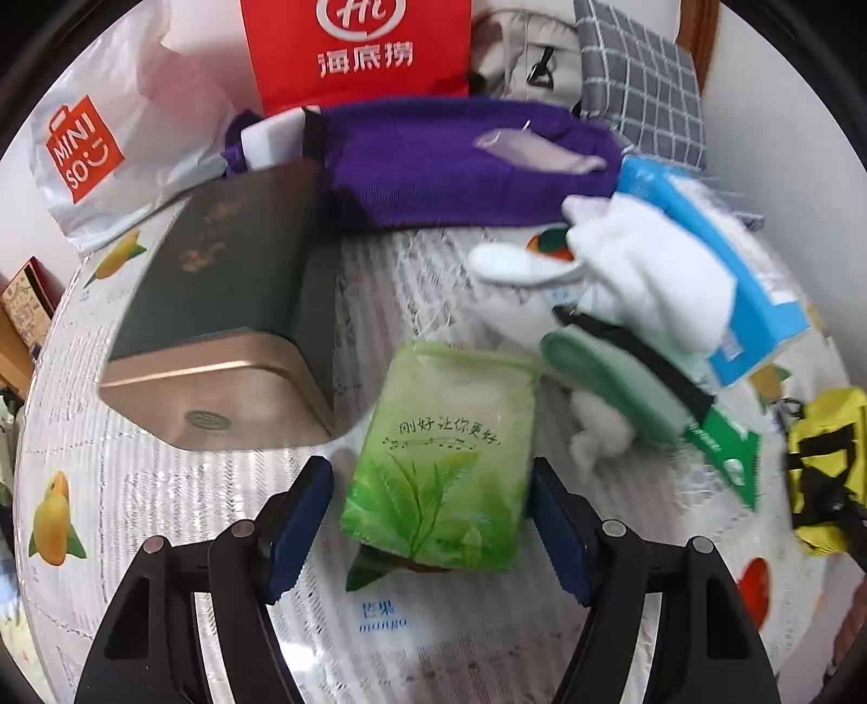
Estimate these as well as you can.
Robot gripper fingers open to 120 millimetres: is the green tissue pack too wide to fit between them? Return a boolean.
false
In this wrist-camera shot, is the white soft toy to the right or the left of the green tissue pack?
right
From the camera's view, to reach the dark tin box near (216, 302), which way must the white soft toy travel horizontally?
left
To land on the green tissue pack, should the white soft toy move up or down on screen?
down
